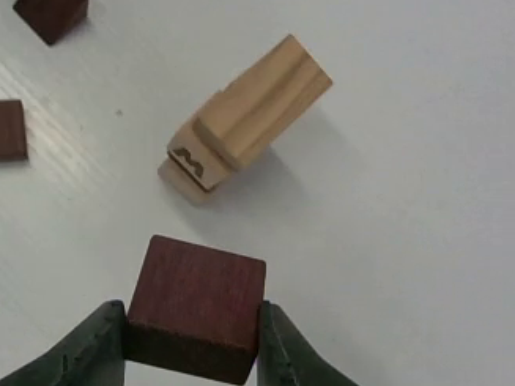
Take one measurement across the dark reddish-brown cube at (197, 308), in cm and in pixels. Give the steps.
Actual size ≈ 3.1 cm
Endpoints: (183, 371), (212, 249)
Apparent size = √((212 − 183)² + (371 − 249)²) = 125 px
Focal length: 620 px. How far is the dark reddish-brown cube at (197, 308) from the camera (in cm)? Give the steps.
Distance = focal length × actual size ÷ apparent size = 620 × 3.1 ÷ 125 = 15.4 cm
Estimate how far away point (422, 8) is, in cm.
39.4
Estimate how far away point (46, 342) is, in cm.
32.6
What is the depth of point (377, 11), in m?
0.386
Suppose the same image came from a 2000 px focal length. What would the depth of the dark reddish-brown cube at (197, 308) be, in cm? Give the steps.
Distance = focal length × actual size ÷ apparent size = 2000 × 3.1 ÷ 125 = 49.6 cm
